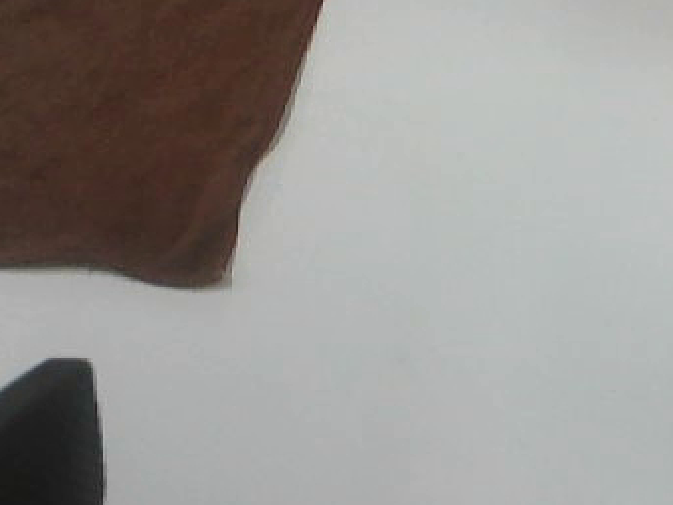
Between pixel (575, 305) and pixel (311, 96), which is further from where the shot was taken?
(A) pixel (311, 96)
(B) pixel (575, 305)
A
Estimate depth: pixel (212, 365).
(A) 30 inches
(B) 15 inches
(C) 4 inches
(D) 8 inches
B
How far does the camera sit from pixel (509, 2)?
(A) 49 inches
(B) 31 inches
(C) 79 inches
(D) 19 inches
D
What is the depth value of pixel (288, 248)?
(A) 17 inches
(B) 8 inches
A
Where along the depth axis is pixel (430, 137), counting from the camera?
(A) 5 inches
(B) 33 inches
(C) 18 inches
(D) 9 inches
C
